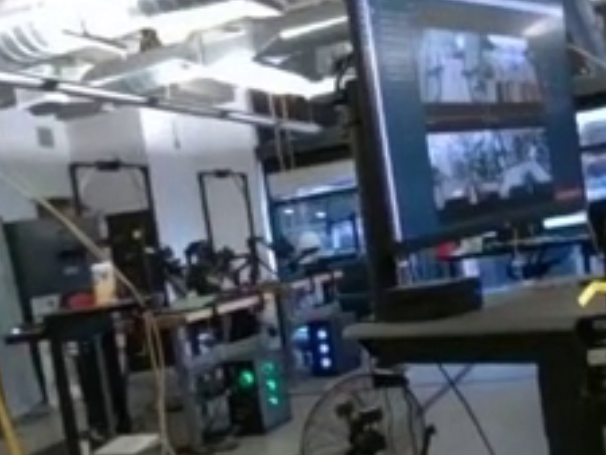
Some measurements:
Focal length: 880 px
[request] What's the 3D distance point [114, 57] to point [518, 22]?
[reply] 447.5 centimetres.
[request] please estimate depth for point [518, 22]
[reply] 167.9 centimetres.
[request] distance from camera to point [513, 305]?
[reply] 138.4 centimetres.
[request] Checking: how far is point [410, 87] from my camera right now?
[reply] 138.3 centimetres.
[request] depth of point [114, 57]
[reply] 578.4 centimetres.
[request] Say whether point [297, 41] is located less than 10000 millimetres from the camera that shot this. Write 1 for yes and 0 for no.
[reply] 1
